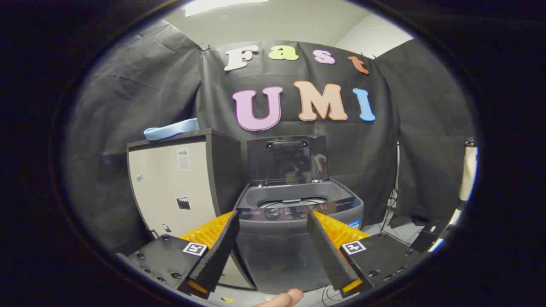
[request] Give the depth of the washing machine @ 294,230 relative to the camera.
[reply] 0.290 metres.
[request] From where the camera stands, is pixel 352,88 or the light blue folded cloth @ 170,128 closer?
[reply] The light blue folded cloth @ 170,128.
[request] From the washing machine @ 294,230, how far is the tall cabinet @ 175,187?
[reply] 0.325 metres.
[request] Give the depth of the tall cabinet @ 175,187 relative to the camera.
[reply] 0.288 metres.
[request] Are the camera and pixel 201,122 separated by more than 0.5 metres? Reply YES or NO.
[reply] YES.
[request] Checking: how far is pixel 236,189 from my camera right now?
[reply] 0.479 metres.
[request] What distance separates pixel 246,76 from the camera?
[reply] 0.755 metres.
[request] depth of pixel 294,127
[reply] 0.778 metres.
